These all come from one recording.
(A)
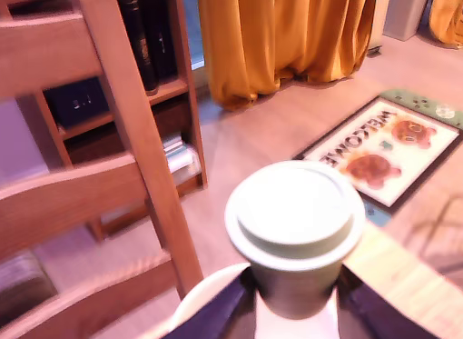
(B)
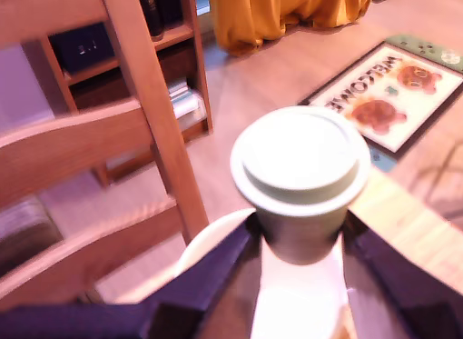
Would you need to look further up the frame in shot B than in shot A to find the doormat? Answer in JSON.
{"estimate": "yes"}
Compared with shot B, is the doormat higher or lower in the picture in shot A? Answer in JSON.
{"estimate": "lower"}
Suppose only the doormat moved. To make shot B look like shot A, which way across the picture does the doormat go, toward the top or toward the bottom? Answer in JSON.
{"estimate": "toward the bottom"}
